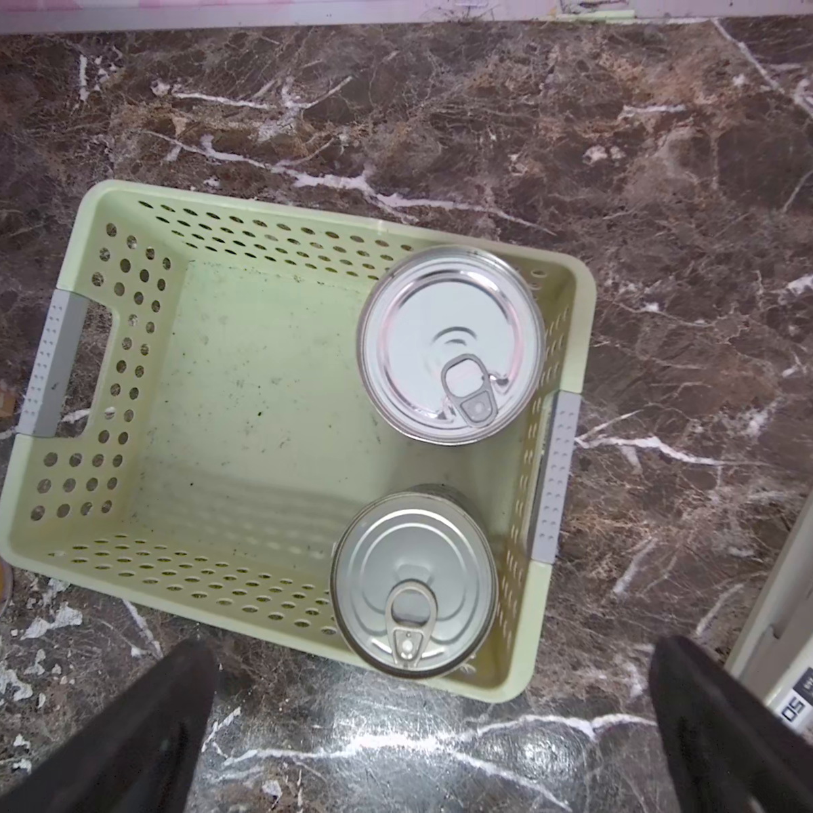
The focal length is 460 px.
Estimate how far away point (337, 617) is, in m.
0.203
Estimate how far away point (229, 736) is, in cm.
31.0
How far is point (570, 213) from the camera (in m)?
0.323
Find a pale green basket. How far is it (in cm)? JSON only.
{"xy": [194, 506], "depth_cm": 32.5}
